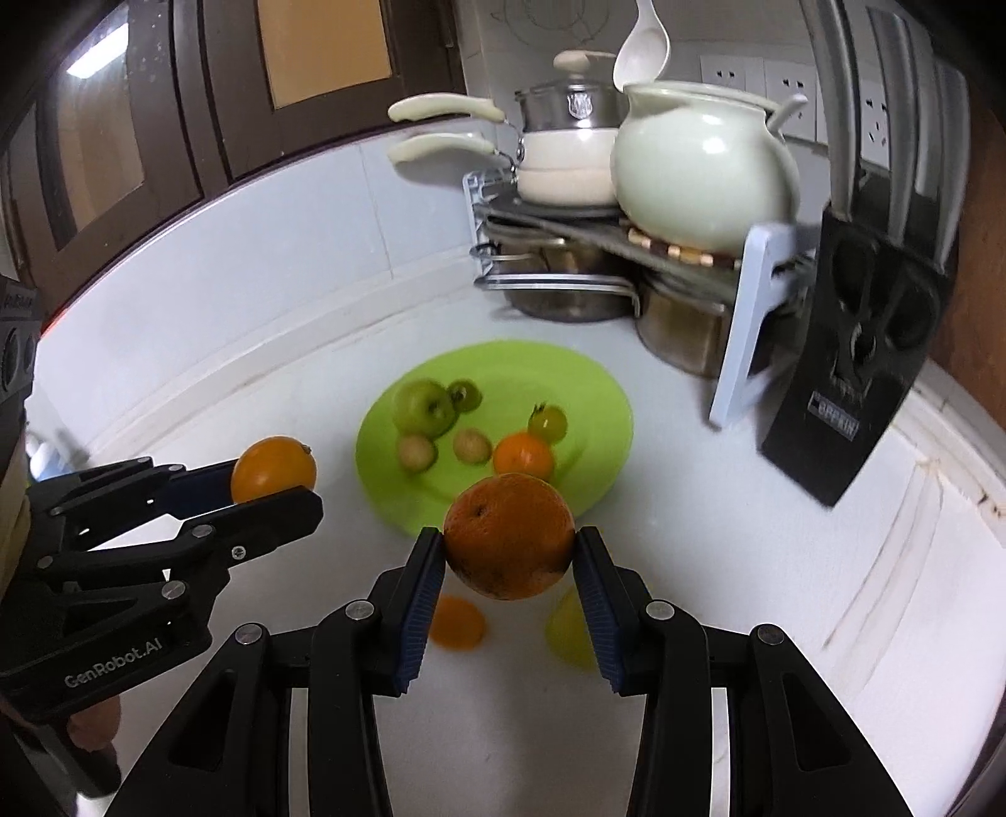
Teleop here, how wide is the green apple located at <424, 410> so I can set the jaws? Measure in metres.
0.051
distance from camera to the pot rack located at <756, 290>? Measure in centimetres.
18.8
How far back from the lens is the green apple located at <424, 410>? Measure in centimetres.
29.2
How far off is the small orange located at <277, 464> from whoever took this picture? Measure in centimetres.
12.1
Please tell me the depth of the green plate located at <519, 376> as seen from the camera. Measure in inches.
14.2
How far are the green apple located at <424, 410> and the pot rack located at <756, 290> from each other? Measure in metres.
0.247
